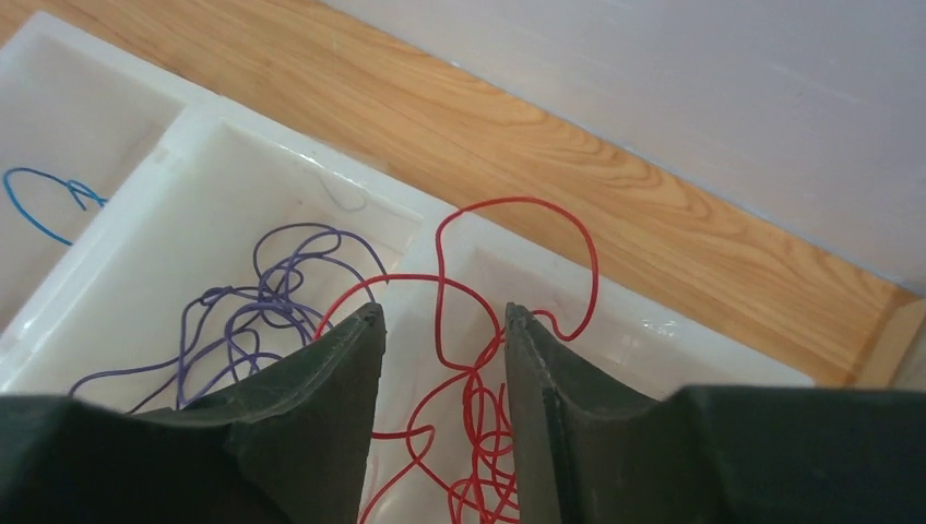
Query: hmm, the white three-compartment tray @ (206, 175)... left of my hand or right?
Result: Left.
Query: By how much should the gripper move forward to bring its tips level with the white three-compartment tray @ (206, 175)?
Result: 71 mm.
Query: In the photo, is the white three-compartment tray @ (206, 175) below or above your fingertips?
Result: Above.
